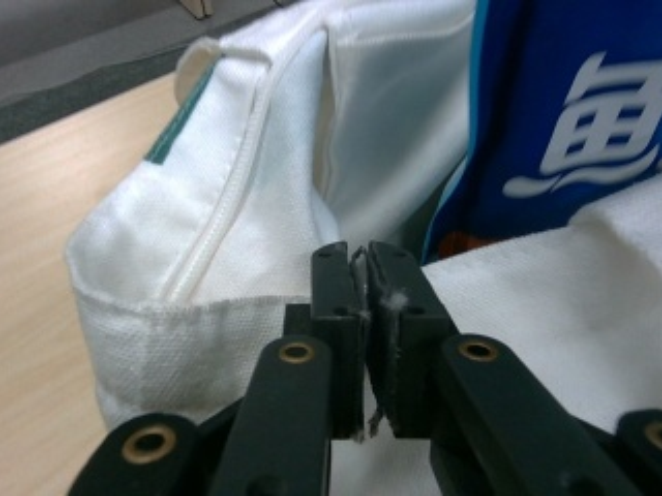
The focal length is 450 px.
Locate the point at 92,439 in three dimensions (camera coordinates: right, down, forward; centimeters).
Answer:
(-11.1, 8.9, 20.5)

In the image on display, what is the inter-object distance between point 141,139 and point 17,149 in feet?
0.281

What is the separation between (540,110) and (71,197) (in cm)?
27.7

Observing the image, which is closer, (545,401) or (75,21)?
(545,401)

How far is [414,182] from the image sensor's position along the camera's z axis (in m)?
0.166

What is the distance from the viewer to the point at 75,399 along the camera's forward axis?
0.703ft

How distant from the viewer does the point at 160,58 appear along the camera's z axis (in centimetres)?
139.5

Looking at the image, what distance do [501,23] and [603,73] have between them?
0.030 meters

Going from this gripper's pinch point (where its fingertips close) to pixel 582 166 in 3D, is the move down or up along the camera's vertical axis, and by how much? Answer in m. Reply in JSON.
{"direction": "up", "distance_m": 0.028}

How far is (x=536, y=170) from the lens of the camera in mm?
123

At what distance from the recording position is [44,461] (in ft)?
0.652

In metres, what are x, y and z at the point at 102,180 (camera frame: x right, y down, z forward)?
(-0.150, -0.044, 0.291)

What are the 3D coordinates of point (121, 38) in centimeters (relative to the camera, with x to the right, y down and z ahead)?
(-68.8, -68.8, 144.9)

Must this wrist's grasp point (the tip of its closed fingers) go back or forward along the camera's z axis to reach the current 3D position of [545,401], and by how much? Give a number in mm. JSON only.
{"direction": "back", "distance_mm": 55}

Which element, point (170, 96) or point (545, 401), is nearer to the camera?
point (545, 401)

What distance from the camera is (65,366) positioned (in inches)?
8.77

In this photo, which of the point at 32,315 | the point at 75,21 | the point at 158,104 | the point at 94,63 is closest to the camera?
the point at 32,315

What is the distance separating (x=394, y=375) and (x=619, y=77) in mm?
88

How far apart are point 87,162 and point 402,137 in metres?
0.236

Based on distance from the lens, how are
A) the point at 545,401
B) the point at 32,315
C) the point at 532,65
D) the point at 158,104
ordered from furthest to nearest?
the point at 158,104 → the point at 32,315 → the point at 532,65 → the point at 545,401

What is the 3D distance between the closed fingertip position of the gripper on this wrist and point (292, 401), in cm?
5.8

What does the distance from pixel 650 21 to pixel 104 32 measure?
173.2cm

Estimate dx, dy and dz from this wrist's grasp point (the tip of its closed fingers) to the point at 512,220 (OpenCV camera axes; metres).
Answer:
(0.049, -0.016, 0.027)

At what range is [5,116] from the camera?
4.029ft

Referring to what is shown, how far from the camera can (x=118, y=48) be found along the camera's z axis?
1420 mm

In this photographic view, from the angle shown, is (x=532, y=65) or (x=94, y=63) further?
(x=94, y=63)

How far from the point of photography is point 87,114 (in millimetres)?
324
